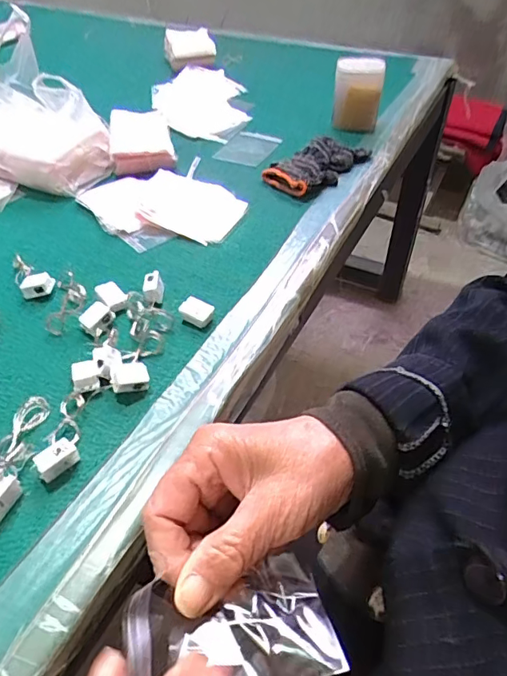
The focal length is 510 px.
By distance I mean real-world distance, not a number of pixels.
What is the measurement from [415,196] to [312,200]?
615mm

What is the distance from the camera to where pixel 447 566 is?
0.719ft

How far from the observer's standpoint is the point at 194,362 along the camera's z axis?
427 millimetres

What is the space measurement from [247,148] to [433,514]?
59.0 centimetres

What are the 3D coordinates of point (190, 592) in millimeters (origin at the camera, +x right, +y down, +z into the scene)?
(-27, 108, 215)

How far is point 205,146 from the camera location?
0.696m

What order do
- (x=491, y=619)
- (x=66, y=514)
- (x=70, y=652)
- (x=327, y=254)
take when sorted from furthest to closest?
(x=327, y=254) > (x=66, y=514) > (x=70, y=652) > (x=491, y=619)

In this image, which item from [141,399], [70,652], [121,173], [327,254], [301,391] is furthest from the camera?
[301,391]

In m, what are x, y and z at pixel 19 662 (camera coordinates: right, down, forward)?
(-0.126, 0.175, 0.274)

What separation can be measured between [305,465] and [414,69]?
0.883 m

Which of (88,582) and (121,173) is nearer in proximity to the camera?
(88,582)

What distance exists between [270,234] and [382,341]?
75.8 centimetres

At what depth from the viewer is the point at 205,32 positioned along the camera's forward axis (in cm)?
93.8

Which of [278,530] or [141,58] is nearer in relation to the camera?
[278,530]

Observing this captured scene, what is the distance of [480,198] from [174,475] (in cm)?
142.9

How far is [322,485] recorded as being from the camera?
235mm

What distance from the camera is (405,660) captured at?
8.47 inches

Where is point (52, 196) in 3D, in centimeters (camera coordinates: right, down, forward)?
(-24.3, -17.2, 61.3)

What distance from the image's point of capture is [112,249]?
538 millimetres

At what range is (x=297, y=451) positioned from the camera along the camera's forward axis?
243 mm

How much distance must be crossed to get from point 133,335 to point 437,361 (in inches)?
10.13

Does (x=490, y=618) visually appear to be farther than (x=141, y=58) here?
No

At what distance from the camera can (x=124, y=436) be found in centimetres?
37.5
